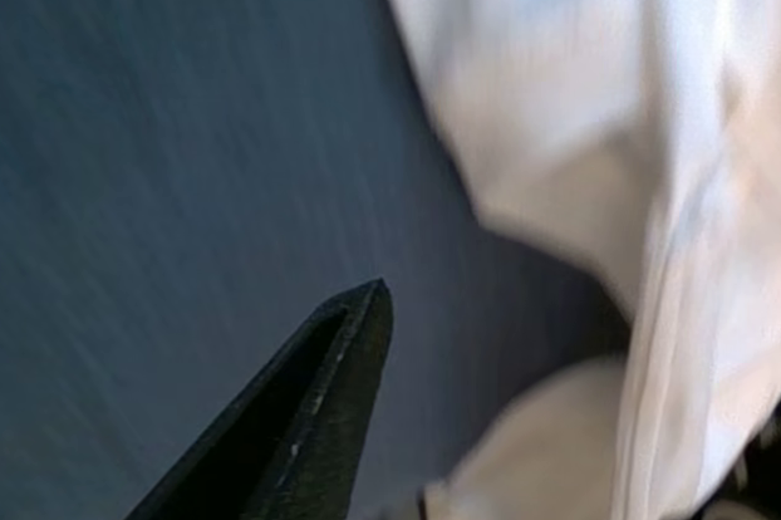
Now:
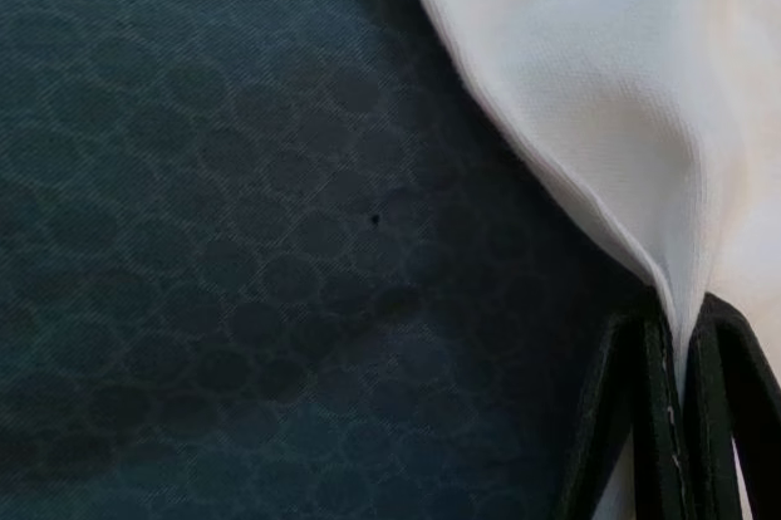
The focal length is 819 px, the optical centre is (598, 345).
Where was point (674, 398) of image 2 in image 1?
on the gripper
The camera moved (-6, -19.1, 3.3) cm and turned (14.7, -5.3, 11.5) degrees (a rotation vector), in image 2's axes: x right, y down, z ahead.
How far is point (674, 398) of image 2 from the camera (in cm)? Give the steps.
Same point in image 1: it moves with the camera, so can't triangulate
Depth: about 10.8 cm
